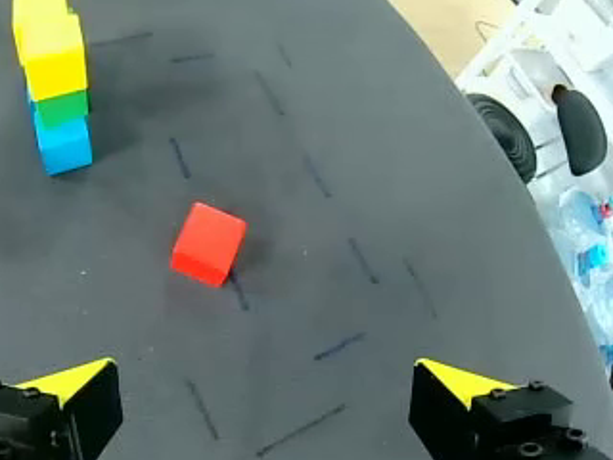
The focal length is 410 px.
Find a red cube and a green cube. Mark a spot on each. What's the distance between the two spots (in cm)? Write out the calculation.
Red cube: pixel (205, 248), depth ≈ 20.2 cm
Green cube: pixel (58, 112), depth ≈ 18.6 cm
Offset in the image plane ≈ 10.7 cm
Depth offset = 20.2 − 18.6 = 1.6 cm
Total distance = √(offset in the image plane² + depth offset²) = √(10.7² + 1.6²) = 10.8 cm
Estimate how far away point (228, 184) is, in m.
0.254
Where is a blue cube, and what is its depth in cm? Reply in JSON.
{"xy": [66, 150], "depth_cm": 20.8}
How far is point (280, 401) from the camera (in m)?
0.208
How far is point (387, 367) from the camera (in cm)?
23.3
